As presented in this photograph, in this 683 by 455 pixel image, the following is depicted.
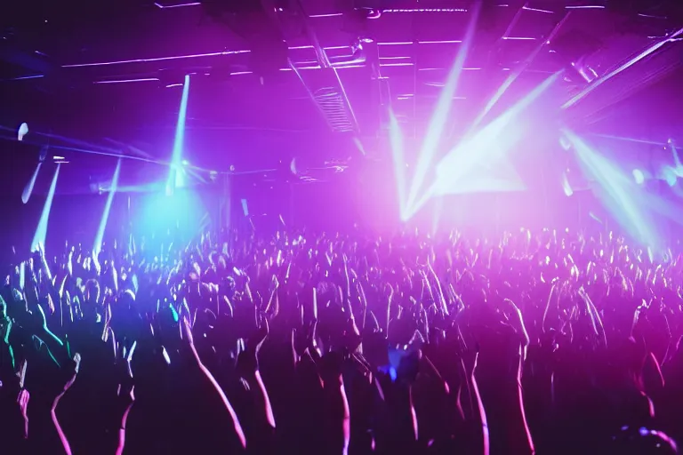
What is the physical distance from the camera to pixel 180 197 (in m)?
12.2

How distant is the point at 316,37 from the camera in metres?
5.02

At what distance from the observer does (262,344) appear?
3.36 meters

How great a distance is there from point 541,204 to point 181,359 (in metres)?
10.4

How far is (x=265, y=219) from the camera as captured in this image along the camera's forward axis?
1299cm

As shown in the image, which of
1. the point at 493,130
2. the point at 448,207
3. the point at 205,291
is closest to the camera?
the point at 205,291

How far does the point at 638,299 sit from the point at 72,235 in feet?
37.2

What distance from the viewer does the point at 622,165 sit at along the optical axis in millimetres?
8938

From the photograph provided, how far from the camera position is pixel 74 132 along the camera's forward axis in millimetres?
5762

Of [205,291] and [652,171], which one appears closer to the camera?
[205,291]

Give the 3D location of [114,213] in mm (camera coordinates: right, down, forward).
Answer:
(-5583, -339, 11352)

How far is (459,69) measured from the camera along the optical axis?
6.35 meters

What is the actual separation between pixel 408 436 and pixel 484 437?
0.43 meters

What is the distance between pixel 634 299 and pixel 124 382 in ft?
11.7

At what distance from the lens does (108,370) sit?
3.05m

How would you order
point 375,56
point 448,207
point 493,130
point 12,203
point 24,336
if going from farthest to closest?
point 448,207
point 493,130
point 12,203
point 375,56
point 24,336

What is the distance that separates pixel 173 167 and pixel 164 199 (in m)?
1.71

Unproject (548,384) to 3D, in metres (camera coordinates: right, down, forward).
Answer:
(1.32, 1.00, 2.94)

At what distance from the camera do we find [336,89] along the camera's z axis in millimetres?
7000

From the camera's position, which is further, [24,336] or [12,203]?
[12,203]

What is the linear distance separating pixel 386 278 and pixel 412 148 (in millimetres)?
7957

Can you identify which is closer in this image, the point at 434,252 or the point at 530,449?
the point at 530,449

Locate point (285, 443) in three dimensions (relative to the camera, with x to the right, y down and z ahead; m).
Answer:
(-0.32, 1.25, 2.68)
